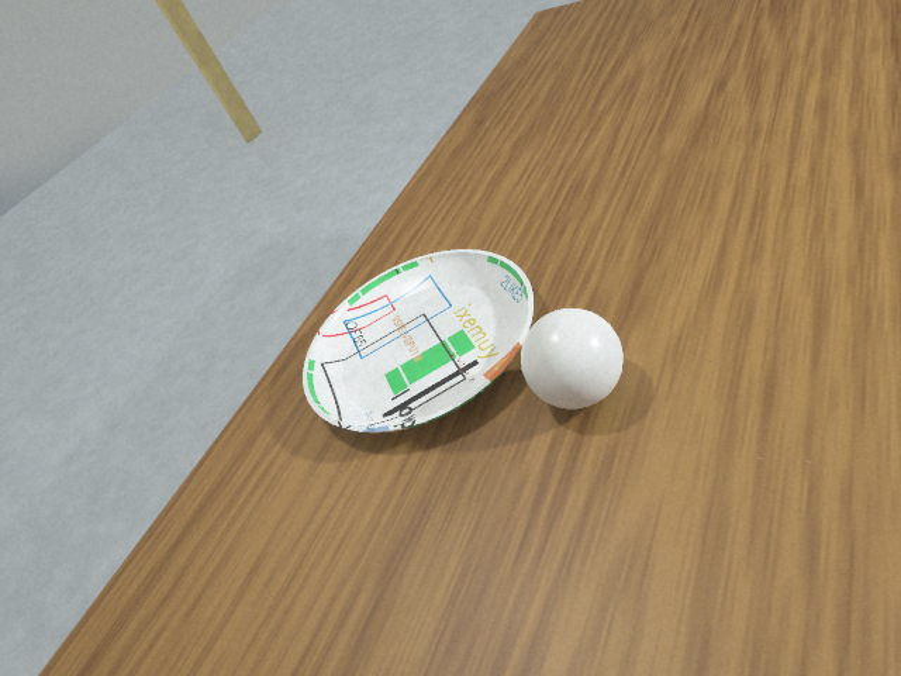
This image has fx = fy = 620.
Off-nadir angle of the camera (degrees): 51
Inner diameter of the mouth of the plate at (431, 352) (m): 0.17
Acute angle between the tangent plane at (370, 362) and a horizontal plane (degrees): 0
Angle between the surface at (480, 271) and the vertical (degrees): 58
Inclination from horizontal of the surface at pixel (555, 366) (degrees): 51
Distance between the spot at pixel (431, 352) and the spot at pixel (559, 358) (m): 0.13
